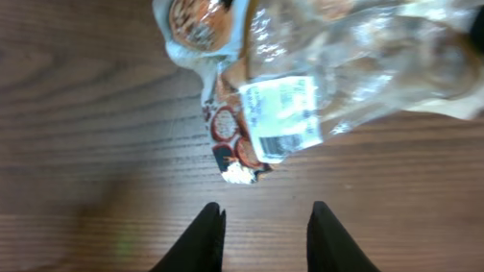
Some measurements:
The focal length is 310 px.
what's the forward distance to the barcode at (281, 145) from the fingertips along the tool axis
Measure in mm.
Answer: 76
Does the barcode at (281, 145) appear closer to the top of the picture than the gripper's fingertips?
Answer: yes
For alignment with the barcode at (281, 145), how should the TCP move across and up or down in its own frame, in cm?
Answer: right by 1.1 / down by 2.3
